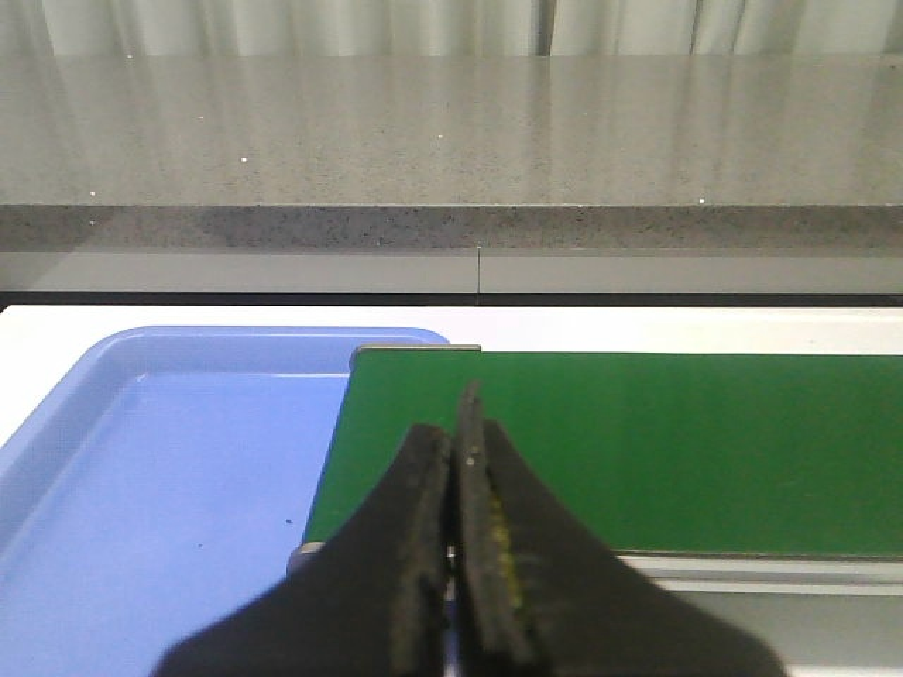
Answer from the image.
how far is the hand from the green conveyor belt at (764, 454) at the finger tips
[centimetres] approx. 27.3 cm
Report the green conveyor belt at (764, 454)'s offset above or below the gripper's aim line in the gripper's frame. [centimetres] 11.3 cm down
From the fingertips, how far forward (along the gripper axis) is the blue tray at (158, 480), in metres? approx. 0.261 m
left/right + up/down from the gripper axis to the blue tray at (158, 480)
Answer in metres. 0.171 m left; 0.170 m down
